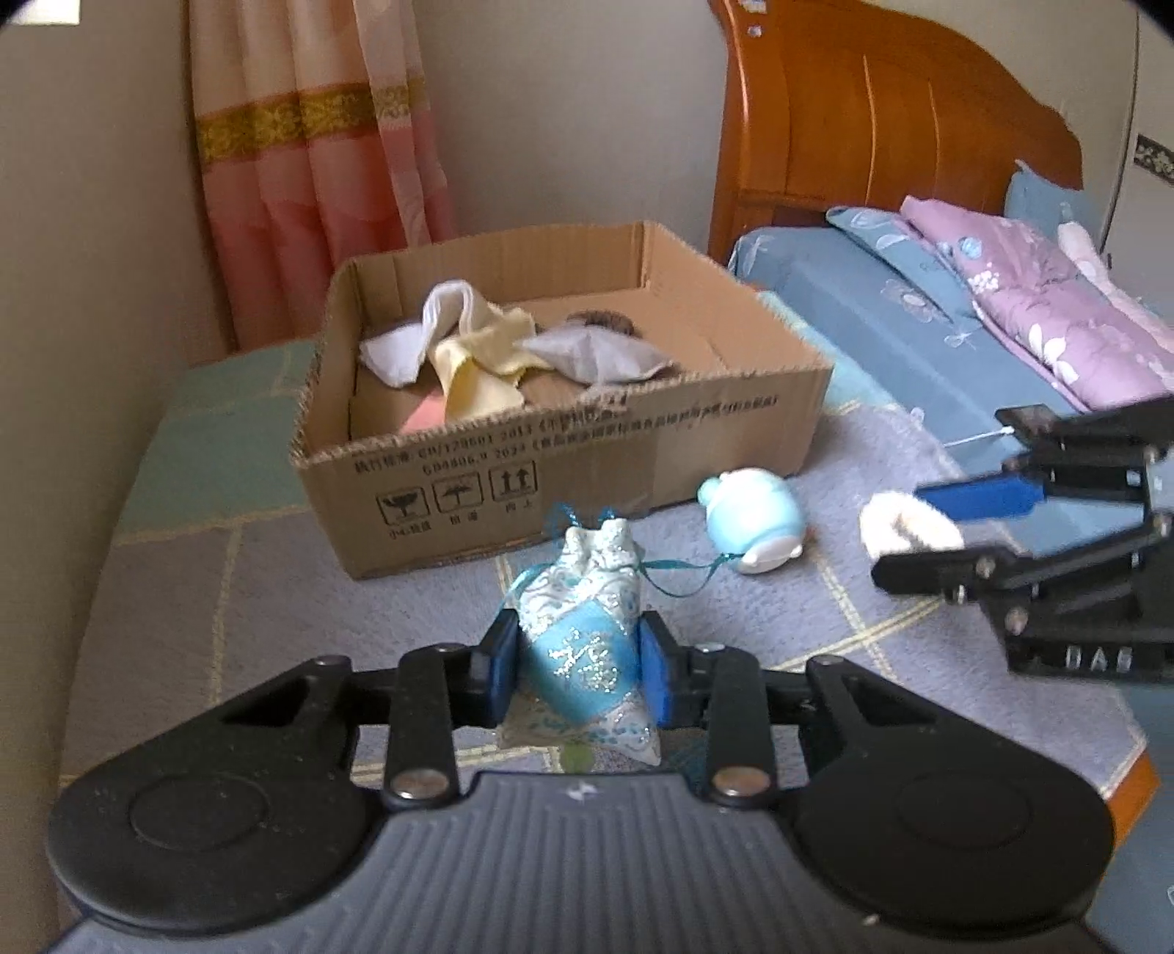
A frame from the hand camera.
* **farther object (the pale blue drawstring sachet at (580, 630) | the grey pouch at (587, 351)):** The grey pouch
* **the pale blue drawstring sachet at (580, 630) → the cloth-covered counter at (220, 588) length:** 8.7 inches
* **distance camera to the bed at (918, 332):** 28.7 inches
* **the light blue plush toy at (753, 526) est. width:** 1.8 inches
